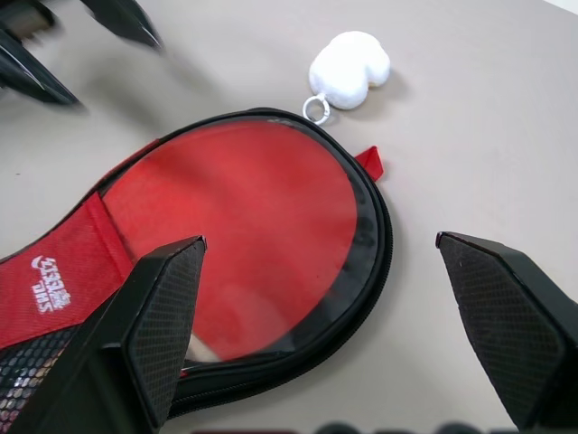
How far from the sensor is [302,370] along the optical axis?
0.556 feet

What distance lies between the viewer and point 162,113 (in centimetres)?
28.1

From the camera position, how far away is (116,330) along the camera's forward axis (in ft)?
0.19

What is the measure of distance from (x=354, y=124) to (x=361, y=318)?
15.0 centimetres

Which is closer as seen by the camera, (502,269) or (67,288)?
(502,269)

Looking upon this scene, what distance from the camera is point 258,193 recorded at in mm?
213

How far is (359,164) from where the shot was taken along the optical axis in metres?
0.22

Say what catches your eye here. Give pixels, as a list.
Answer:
- table tennis paddle [244,235]

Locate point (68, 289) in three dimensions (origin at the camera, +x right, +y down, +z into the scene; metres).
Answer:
(-0.119, 0.040, 0.192)

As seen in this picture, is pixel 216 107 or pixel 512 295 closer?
pixel 512 295

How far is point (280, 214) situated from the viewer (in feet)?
0.67

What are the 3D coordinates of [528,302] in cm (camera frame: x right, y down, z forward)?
(4.5, 1.6, 6.4)

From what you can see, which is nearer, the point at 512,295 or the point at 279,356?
the point at 512,295

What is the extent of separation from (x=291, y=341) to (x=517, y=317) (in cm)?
11.7

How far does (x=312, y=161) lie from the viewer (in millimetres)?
221

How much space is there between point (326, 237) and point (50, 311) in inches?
6.06

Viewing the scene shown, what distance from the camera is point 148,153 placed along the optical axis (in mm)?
229

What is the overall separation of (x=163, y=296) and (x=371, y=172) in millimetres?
196
